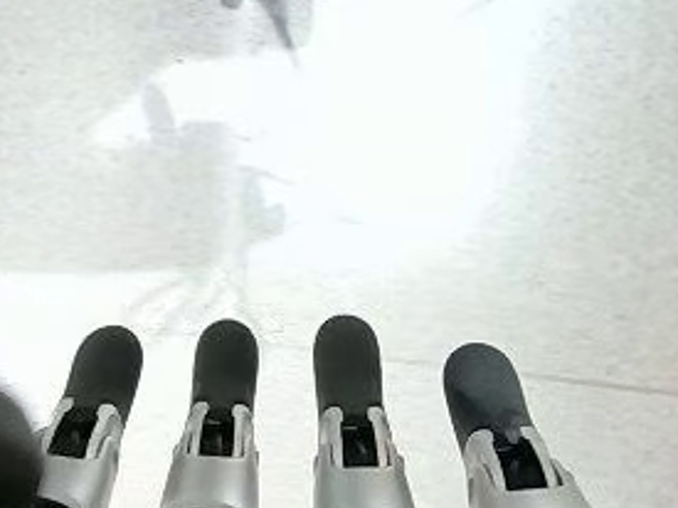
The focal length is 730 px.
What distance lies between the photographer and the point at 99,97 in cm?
52.5

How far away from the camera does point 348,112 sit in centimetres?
54.3

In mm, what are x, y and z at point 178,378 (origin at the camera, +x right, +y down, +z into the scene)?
(-133, 104, 592)

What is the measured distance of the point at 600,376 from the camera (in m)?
0.61

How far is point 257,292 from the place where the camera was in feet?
1.90

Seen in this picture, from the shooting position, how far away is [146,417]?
599mm

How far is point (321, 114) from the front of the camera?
54.3 cm

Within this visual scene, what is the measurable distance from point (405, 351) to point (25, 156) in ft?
1.09

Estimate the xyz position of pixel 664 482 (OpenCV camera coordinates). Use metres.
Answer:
(0.267, 0.191, 0.637)

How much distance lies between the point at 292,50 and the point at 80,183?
18.2 centimetres

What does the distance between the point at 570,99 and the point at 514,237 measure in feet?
0.33

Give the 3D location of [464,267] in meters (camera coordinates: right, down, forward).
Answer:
(0.094, 0.012, 0.582)

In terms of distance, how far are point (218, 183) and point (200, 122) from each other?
1.81 inches

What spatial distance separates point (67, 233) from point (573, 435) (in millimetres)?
439

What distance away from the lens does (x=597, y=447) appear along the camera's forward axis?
62.6 cm

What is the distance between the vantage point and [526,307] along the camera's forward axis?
592mm

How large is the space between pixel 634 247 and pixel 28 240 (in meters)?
0.46

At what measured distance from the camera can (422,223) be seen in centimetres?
57.0
